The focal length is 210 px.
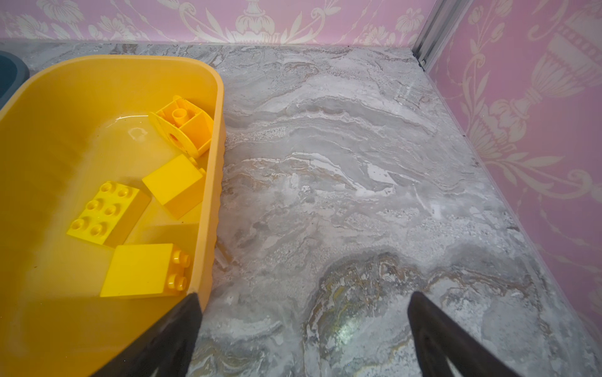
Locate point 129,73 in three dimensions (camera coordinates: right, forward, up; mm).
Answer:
(-173, 211, 103)

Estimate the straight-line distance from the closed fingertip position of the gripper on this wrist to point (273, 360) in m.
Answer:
0.099

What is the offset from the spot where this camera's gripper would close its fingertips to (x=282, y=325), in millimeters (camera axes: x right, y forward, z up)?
(-16, 74, -56)

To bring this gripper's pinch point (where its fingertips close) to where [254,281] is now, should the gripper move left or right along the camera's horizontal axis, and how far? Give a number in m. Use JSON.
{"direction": "left", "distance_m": 0.041}

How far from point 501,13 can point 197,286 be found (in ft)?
1.539

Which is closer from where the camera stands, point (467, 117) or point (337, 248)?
point (337, 248)

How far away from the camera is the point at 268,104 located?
11.20 inches

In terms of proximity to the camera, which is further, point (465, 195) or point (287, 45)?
point (287, 45)

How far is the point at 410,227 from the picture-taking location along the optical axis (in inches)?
8.63

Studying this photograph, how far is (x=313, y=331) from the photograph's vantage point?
0.168 metres

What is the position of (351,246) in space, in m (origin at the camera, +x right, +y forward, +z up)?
(0.047, 0.204, -0.056)

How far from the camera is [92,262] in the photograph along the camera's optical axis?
0.174 metres

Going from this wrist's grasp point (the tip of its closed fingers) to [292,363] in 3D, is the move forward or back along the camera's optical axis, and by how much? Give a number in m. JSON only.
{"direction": "forward", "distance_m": 0.064}

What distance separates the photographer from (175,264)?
6.22 inches

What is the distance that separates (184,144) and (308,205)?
136 millimetres

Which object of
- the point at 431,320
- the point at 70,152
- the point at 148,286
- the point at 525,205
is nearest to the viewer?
the point at 431,320

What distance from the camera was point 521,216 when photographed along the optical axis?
277 mm

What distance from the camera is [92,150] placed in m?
0.218

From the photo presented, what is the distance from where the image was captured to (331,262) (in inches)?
7.68

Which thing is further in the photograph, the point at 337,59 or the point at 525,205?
the point at 337,59

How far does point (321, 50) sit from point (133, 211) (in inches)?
13.55

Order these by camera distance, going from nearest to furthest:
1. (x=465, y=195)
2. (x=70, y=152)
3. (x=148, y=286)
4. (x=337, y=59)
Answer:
1. (x=148, y=286)
2. (x=70, y=152)
3. (x=465, y=195)
4. (x=337, y=59)

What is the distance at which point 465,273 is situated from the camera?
0.202m

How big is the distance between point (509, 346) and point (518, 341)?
0.034 feet

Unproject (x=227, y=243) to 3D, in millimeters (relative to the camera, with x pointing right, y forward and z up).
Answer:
(-69, 193, -51)

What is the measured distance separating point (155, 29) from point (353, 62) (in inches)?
12.86

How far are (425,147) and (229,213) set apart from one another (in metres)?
0.250
